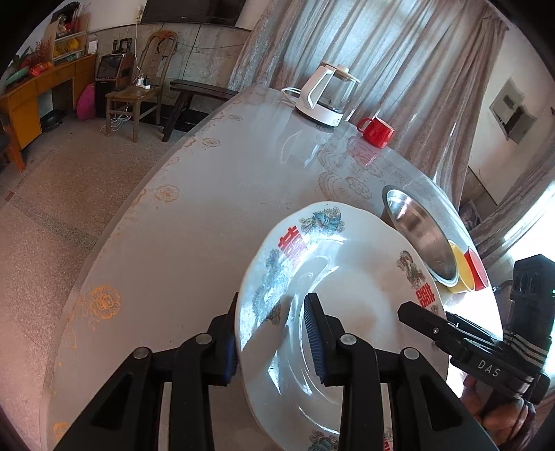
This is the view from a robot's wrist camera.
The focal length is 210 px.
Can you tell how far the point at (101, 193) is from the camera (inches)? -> 39.1 inches
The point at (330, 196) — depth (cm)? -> 29.2 centimetres
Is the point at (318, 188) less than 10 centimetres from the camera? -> No
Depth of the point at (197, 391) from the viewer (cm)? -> 5.0 centimetres
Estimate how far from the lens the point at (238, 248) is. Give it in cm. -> 18.6 centimetres
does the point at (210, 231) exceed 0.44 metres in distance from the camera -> No
